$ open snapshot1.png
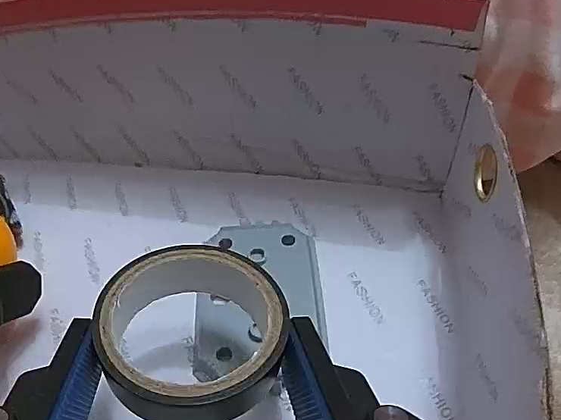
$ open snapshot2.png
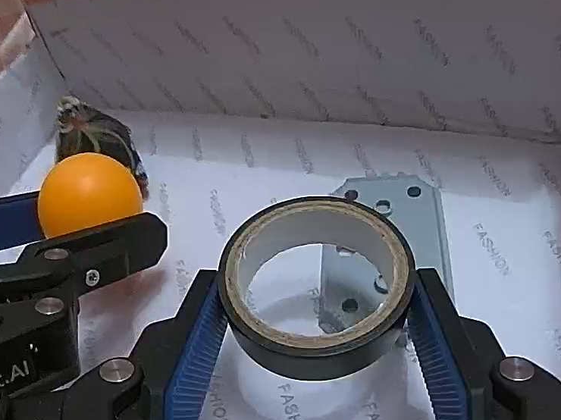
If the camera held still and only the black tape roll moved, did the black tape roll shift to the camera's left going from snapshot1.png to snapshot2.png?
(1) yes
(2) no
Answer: 2
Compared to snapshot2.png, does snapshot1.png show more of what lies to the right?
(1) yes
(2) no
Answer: 1
